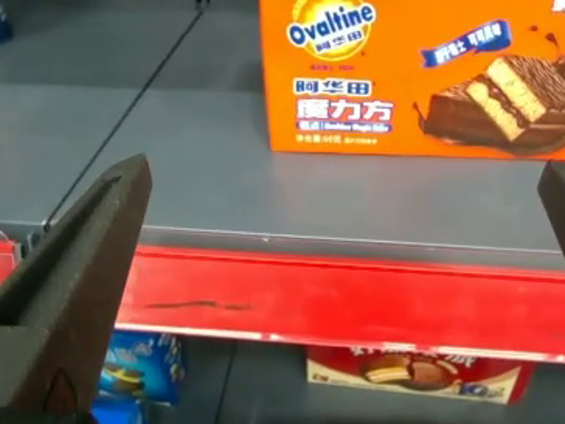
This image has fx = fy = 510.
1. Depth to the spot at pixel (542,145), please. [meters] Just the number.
0.253
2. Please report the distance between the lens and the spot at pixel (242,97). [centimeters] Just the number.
33.0
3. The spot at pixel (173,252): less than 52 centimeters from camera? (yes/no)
yes
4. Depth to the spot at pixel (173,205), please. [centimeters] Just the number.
25.1
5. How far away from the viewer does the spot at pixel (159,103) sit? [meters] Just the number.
0.327
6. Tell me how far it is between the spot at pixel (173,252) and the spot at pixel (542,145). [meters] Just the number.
0.192
